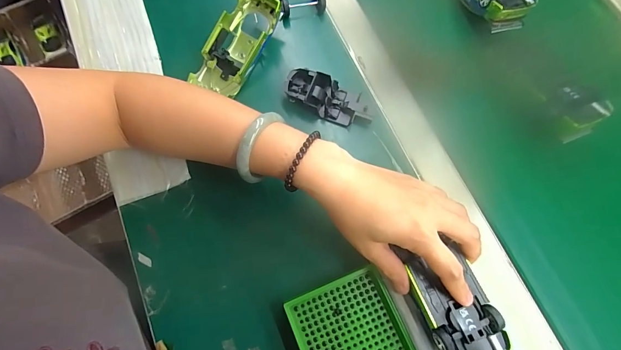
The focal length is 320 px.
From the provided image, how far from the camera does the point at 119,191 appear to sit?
322 millimetres

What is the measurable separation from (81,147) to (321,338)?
26.7 cm

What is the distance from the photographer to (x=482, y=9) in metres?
0.382

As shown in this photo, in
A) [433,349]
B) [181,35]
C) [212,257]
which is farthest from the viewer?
[181,35]

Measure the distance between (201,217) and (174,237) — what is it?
32 millimetres

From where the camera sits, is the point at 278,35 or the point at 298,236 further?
the point at 278,35

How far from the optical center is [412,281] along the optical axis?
268mm

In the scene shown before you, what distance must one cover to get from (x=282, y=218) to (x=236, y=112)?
115 mm

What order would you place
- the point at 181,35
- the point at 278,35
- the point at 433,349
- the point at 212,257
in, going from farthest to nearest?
the point at 181,35 → the point at 278,35 → the point at 212,257 → the point at 433,349

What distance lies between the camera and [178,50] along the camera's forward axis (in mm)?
507

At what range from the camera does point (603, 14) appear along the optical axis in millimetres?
469

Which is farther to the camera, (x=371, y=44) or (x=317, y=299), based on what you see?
(x=371, y=44)

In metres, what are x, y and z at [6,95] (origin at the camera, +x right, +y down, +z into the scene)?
(-0.203, -0.053, 0.205)

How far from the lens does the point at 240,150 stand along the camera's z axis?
0.258 m

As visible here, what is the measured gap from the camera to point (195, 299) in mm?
299

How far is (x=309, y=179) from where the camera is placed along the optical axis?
0.814 ft

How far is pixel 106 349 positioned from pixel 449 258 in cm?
23.7

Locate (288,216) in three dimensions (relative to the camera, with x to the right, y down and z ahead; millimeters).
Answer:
(-23, 42, 322)

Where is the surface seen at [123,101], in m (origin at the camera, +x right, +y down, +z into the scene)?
(-0.162, -0.064, 0.270)

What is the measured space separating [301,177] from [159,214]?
0.167 meters

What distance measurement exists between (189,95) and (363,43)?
0.862ft

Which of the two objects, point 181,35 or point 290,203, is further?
point 181,35

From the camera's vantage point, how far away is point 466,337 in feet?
0.843
